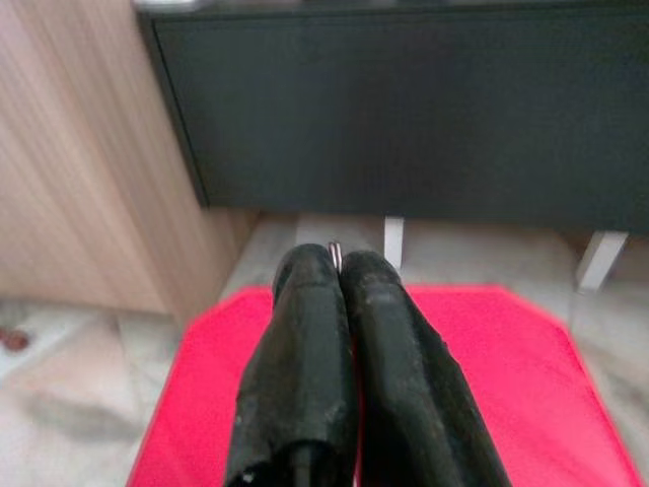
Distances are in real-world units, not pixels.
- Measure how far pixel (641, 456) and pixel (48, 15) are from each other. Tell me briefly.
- About 39.0 in, straight-line.
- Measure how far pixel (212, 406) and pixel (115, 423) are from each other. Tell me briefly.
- About 23.6 in, straight-line.
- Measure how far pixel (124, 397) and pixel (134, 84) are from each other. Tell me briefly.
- About 21.5 in, straight-line.
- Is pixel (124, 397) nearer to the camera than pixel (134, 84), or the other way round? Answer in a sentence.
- Pixel (134, 84) sits closer.
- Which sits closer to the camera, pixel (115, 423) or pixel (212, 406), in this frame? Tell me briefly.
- Going with pixel (212, 406).
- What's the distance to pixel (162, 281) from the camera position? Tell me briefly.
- Maybe 27.6 in.
